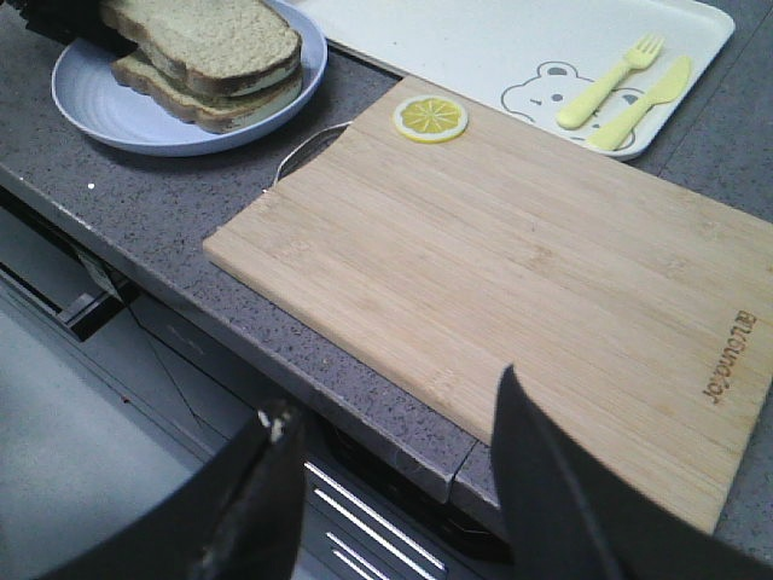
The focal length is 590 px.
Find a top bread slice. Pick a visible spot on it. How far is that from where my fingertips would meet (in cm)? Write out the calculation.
Where the fingertips would meet: pixel (398, 439), depth: about 11.7 cm
Top bread slice: pixel (224, 47), depth: about 46.2 cm
Forward = object depth - fingertip depth = 46.2 - 11.7 = 34.5 cm
Right of the fingertips: about -12.5 cm
Down from the fingertips: about -20.8 cm
Straight-line distance = sqrt(forward^2 + right^2 + down^2) = sqrt(34.5^2 + (-12.5)^2 + (-20.8)^2) = 42.2 cm
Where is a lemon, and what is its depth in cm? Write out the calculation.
Location: (425, 117)
Edge pixels: (393, 118), (468, 118)
Size in the image = 468 - 393 = 75 px
True size: about 5.8 cm
Depth = focal length * true size / size in the image = 590 * 5.8 / 75 = 45.6 cm
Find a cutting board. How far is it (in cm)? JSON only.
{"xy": [478, 253], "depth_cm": 38.3}
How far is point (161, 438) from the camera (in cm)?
117.6
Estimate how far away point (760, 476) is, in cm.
31.0
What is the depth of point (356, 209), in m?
0.408
